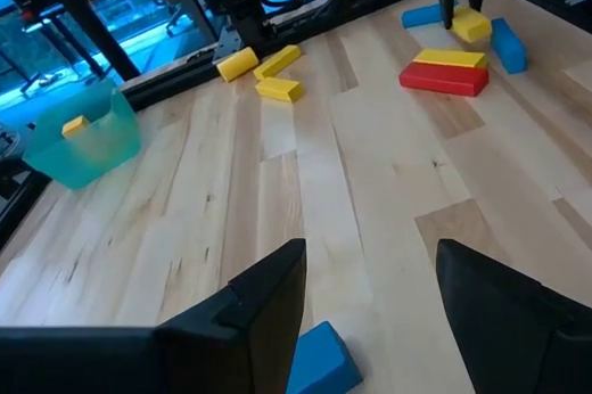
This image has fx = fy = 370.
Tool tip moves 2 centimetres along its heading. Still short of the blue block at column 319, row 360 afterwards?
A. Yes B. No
A
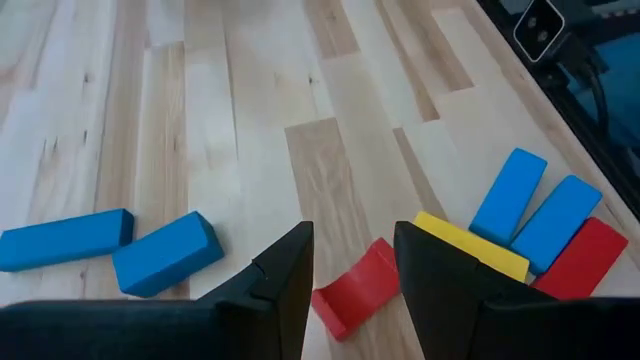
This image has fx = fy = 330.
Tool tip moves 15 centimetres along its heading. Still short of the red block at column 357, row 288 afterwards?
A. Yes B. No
B
